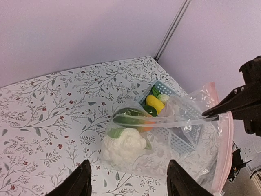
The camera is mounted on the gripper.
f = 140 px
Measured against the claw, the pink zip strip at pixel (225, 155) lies right.
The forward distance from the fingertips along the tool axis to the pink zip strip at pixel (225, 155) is 17 mm.
